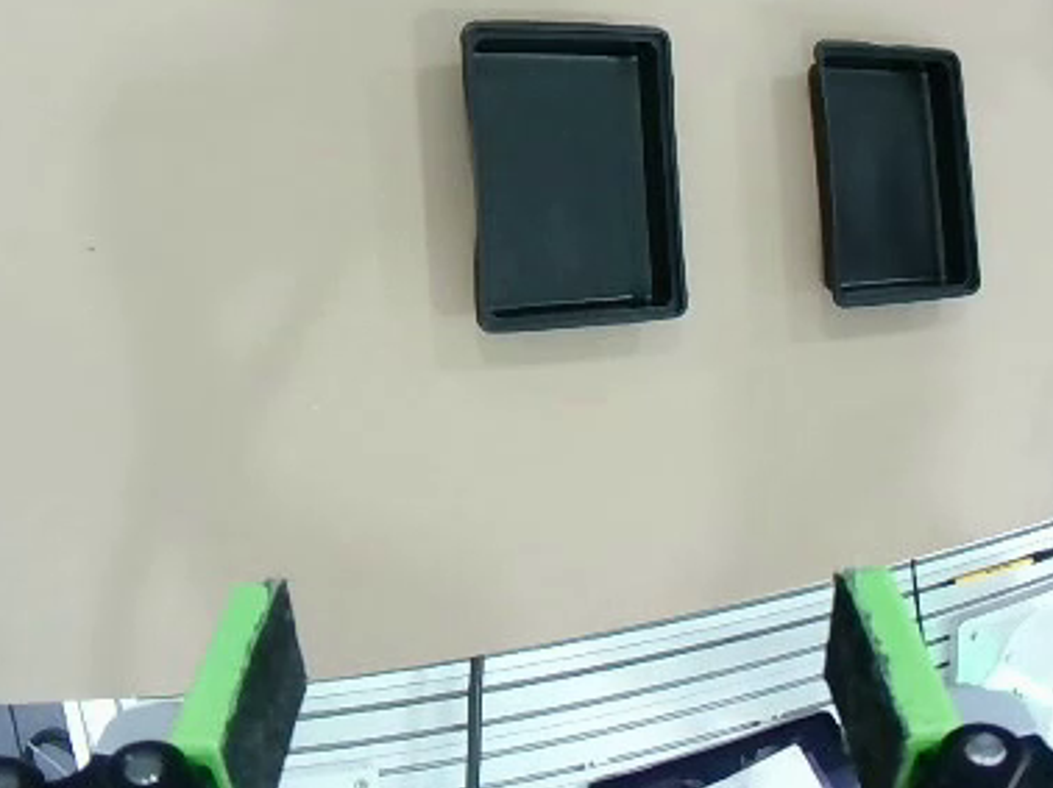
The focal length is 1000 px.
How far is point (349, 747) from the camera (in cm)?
72.4
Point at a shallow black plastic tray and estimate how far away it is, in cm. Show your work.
Location: (572, 101)
Edge pixels: (565, 26), (583, 324)
Apparent size = sqrt((583 - 565)^2 + (324 - 26)^2) = 299 px
Actual size: about 18.9 cm
Depth = focal length * actual size / apparent size = 1000 * 18.9 / 299 = 63.2 cm
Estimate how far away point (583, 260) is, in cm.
64.8
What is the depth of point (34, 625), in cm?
52.6
